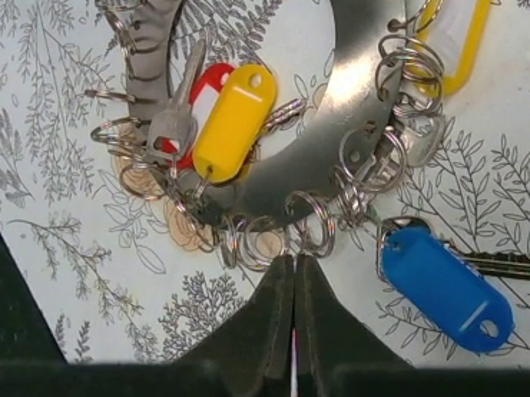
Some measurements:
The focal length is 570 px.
Operator: How long is the yellow key at (x=248, y=96) from one end to the other in cm? Answer in a sentence.
Robot: At its longest, the yellow key at (x=248, y=96) measures roughly 4.9 centimetres.
Operator: What's the range from the camera to the small silver key at (x=172, y=129) in cm? Answer in a sentence.
Robot: Measured from the camera, the small silver key at (x=172, y=129) is 23.8 centimetres away.
Operator: Say how far the small silver key at (x=172, y=129) is from the yellow key at (x=248, y=96). (Unit: cm) Answer in a sentence.
Robot: The distance of the small silver key at (x=172, y=129) from the yellow key at (x=248, y=96) is about 4.0 centimetres.
